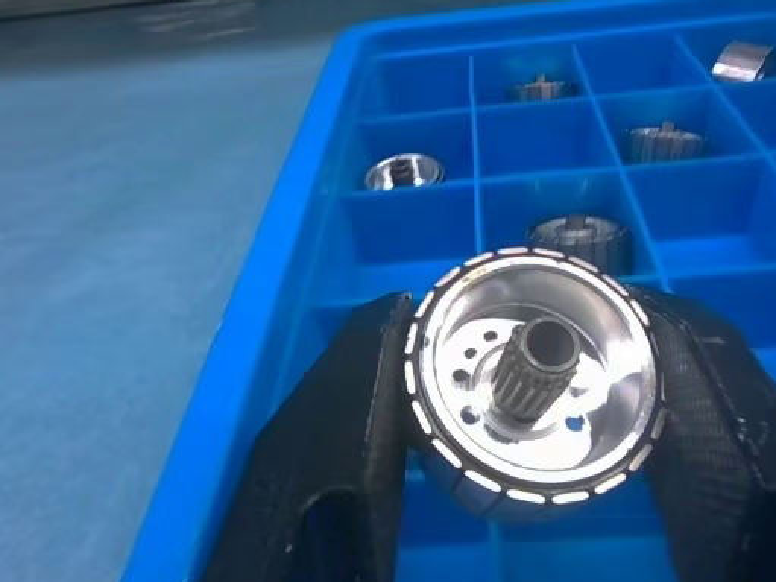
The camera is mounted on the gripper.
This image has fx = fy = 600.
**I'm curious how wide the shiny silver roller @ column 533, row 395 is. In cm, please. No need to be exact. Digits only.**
4

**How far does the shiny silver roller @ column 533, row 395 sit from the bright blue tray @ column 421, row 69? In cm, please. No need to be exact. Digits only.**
25

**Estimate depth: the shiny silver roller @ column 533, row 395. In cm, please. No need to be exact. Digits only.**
8

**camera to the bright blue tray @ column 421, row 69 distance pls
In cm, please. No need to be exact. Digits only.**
30

